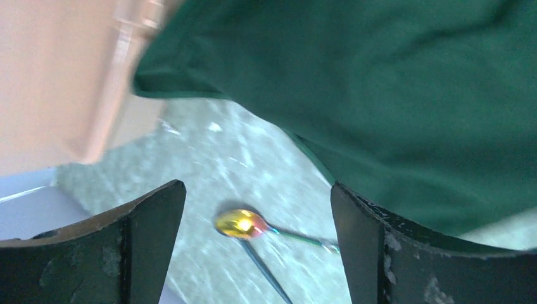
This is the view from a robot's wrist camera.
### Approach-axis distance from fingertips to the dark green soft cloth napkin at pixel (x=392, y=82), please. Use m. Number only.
0.143

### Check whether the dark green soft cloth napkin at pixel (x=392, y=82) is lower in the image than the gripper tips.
nope

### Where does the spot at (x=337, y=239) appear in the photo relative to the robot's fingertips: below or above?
below

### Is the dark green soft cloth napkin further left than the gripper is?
nope

